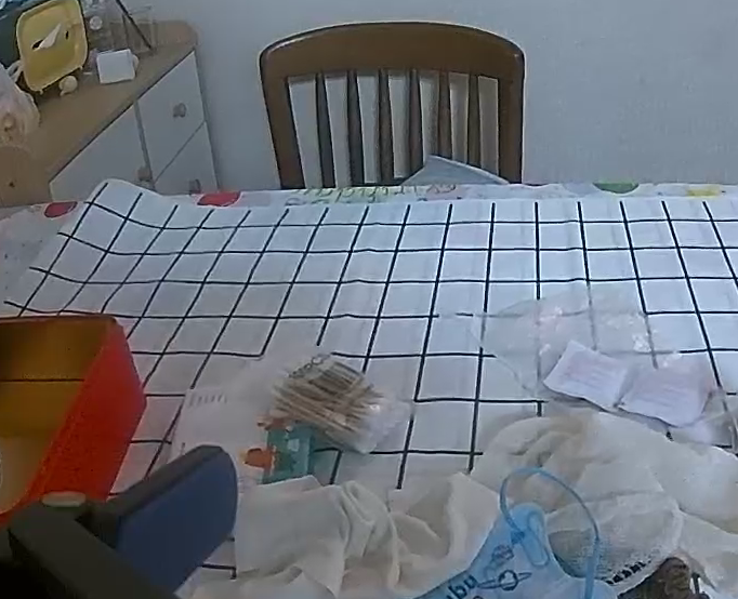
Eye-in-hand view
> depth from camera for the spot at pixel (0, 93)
953mm.
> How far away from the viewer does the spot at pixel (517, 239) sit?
661mm.
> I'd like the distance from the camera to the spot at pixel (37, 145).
949mm.
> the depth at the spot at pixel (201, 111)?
1389mm.
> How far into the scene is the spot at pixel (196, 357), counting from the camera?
574mm.
